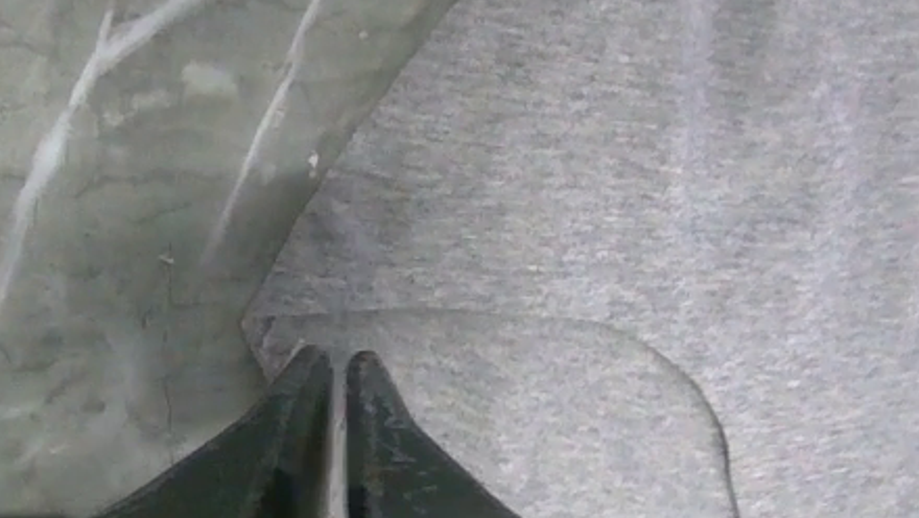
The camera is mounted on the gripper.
From the wrist camera view, is the grey fabric at (x=778, y=234) on the gripper's left side? Reply YES or NO.
NO.
Compute the depth of the grey fabric at (x=778, y=234) in camera coordinates.
20.8 centimetres.
